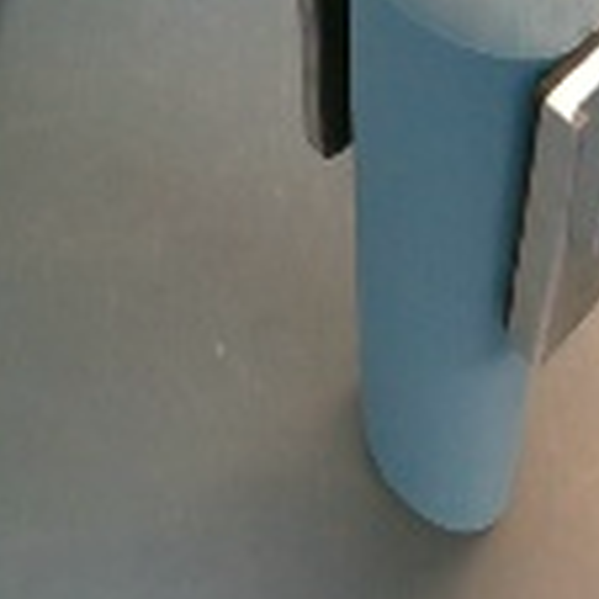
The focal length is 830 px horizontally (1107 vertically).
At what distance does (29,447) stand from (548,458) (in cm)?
12.4

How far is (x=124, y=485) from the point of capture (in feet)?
0.649

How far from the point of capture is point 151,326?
0.721ft

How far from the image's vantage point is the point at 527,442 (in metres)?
0.194

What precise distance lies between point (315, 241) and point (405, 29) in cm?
11.5

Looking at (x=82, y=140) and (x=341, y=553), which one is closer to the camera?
(x=341, y=553)

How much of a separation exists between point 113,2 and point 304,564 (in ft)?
0.549

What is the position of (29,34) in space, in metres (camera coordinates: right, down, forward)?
(-0.086, -0.063, 0.282)

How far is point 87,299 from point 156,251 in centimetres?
2.1

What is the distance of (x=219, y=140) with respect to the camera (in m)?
0.251

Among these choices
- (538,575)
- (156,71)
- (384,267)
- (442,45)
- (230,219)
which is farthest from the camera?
(156,71)

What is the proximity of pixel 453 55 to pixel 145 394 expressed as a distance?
121 millimetres

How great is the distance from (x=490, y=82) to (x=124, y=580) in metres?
0.120

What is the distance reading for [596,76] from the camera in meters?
0.105

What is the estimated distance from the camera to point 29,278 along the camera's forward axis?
23.1cm

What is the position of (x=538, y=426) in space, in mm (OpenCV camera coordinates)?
(58, 23, 196)

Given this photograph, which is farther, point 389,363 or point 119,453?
point 119,453

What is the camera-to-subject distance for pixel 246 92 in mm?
260

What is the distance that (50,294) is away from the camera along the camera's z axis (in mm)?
228

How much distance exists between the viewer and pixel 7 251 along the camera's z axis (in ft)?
0.776

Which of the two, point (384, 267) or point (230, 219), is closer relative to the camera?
point (384, 267)

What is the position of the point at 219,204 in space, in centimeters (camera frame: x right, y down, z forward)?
(-2.2, -2.0, 23.9)

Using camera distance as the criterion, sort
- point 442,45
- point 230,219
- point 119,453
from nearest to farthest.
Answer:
point 442,45 → point 119,453 → point 230,219
